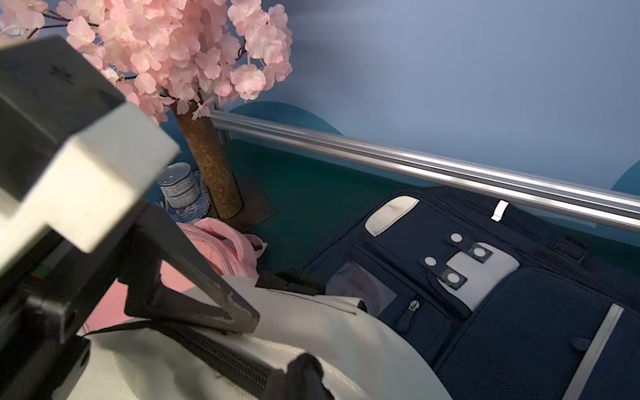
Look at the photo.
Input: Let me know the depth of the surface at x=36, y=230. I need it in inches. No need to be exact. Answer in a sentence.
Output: The surface at x=36, y=230 is at a depth of 4 inches.
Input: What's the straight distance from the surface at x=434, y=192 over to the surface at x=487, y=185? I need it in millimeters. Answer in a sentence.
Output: The 3D distance between the surface at x=434, y=192 and the surface at x=487, y=185 comes to 79 millimeters.
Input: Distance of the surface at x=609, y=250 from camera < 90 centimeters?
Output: yes
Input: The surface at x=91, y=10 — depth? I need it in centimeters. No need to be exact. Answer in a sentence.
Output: Measured from the camera, the surface at x=91, y=10 is 40 centimeters away.
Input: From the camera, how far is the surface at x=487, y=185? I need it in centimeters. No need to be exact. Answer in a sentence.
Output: The camera is separated from the surface at x=487, y=185 by 57 centimeters.
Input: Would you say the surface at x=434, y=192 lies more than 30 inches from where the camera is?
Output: no
